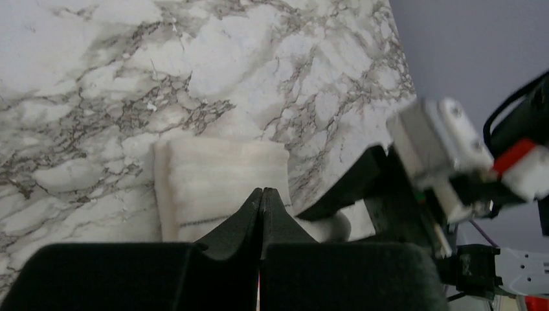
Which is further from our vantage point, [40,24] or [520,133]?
[40,24]

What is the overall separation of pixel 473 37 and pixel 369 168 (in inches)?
24.70

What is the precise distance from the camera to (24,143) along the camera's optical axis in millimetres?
188

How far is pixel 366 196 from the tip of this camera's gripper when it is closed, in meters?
0.129

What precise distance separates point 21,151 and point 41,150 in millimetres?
11

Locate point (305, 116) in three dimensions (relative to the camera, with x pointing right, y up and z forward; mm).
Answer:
(40, 59, 393)

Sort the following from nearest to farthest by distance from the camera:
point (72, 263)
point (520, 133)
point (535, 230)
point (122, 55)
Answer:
point (72, 263) → point (520, 133) → point (122, 55) → point (535, 230)

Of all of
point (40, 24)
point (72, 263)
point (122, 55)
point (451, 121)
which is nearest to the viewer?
point (72, 263)

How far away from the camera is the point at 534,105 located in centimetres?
16.4

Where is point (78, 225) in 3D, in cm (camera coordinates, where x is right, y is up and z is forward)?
(-14.4, -4.8, 20.2)

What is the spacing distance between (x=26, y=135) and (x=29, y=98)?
0.084ft

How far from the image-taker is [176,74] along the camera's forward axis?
0.886ft

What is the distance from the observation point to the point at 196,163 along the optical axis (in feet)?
0.859

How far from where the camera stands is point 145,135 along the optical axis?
24.3 centimetres

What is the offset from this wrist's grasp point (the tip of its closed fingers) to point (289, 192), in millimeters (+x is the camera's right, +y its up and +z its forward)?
(22, -22, 194)

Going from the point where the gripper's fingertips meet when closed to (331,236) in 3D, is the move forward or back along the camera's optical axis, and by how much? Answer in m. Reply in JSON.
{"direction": "forward", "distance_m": 0.104}

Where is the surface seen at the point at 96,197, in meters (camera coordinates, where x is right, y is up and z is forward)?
(-0.137, -0.030, 0.212)

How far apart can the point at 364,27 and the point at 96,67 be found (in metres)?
0.496

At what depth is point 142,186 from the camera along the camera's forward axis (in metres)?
0.235

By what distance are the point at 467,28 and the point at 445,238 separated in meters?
0.645

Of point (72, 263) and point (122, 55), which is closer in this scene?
point (72, 263)

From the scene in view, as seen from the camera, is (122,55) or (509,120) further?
(122,55)

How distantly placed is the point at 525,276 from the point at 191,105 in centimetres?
53.7

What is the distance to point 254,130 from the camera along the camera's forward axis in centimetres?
32.7

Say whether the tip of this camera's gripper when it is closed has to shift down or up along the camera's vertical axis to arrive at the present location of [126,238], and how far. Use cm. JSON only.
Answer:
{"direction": "down", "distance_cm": 4.4}

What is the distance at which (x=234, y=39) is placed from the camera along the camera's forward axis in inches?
12.75

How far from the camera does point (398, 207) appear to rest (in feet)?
0.659
